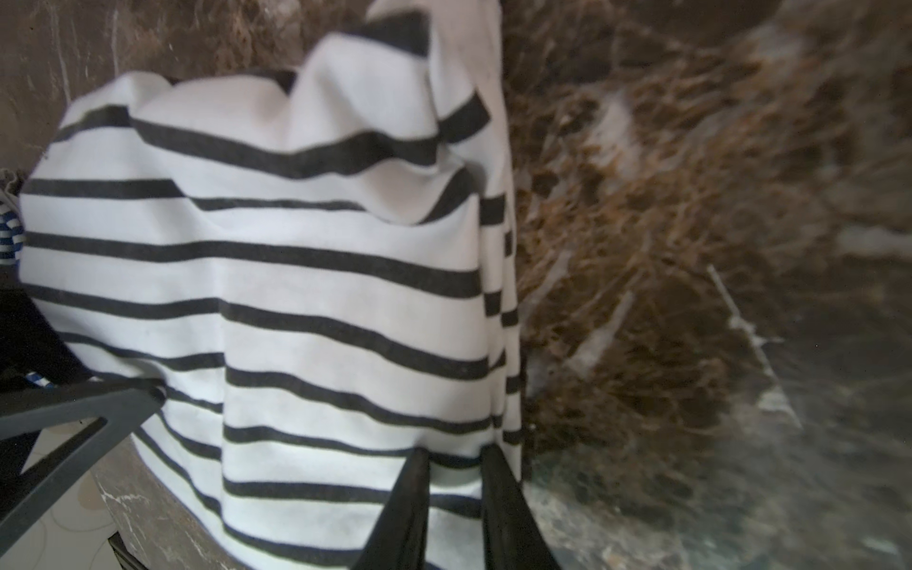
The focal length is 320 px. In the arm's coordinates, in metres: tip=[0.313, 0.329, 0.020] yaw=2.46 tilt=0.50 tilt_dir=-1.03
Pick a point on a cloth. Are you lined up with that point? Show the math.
Cloth: pixel (267, 254)
Going straight down, the gripper lands at: (457, 465)
Offset right in the image ~ -0.049 m
Offset up in the image ~ 0.058 m
Image right, in the arm's axes = (cos(yaw), sin(yaw)) = (cos(2.46), sin(2.46)) = (-0.777, 0.630)
Image up, in the arm's axes = (-sin(yaw), cos(yaw)) = (-0.630, -0.777)
Move = offset right * image right + offset up * image up = -0.049 * (-0.777, 0.630) + 0.058 * (-0.630, -0.777) = (0.002, -0.076) m
Goal = tip + move = (0.313, 0.329) + (0.002, -0.076) = (0.315, 0.253) m
Distance to move = sqrt(0.002**2 + (-0.076)**2) = 0.076 m
Lined up (within 0.02 m)? 0.076 >= 0.02, so no
